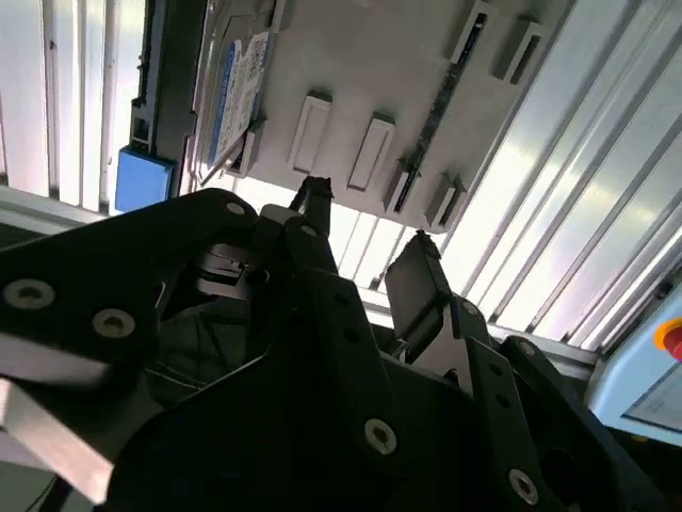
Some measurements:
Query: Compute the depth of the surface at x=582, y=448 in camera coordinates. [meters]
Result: 0.089 m
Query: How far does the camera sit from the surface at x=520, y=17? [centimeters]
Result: 26.3 cm
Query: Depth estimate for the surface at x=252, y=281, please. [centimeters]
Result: 10.9 cm
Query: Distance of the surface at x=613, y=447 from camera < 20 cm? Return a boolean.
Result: True
